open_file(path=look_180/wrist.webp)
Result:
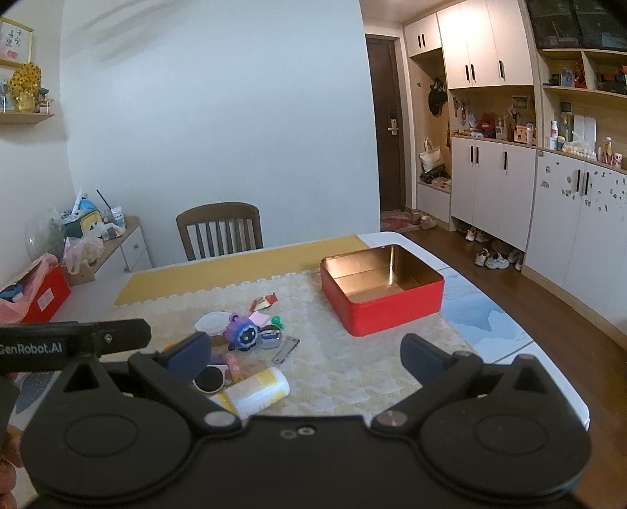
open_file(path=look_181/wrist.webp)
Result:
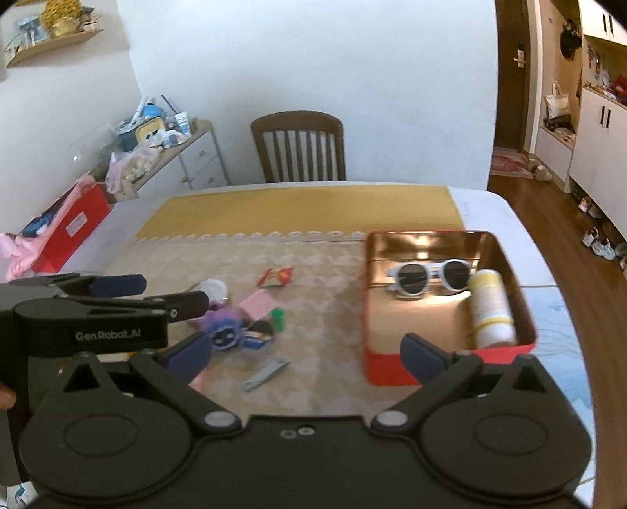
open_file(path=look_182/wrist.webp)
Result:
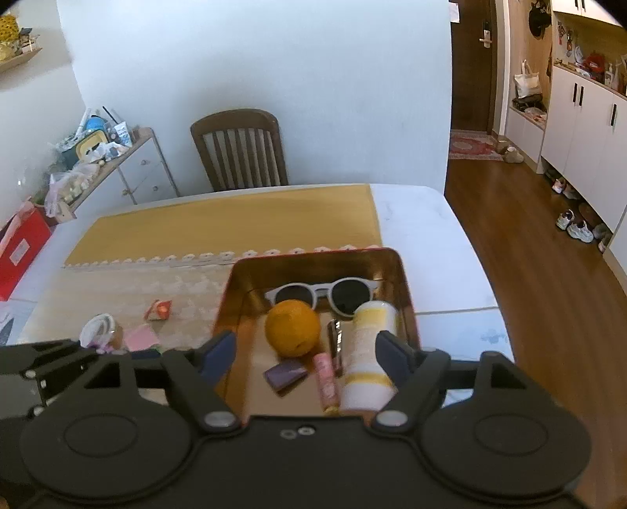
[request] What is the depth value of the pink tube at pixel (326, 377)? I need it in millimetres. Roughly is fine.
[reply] 247
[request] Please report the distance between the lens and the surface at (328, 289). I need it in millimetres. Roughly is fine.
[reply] 310
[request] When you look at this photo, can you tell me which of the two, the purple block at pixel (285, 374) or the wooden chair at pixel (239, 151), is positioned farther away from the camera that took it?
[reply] wooden chair
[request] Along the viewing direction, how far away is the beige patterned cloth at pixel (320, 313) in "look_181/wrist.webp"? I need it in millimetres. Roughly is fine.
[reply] 361
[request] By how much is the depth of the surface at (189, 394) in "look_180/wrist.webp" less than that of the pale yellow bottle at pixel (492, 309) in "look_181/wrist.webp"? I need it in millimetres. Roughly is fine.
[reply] 198
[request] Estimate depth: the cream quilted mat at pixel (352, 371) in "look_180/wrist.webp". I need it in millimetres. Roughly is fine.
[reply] 386
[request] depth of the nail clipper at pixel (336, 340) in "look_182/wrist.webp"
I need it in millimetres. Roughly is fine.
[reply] 280
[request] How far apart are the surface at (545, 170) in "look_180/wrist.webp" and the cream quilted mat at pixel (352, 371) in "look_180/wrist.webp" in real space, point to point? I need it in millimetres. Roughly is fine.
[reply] 2003
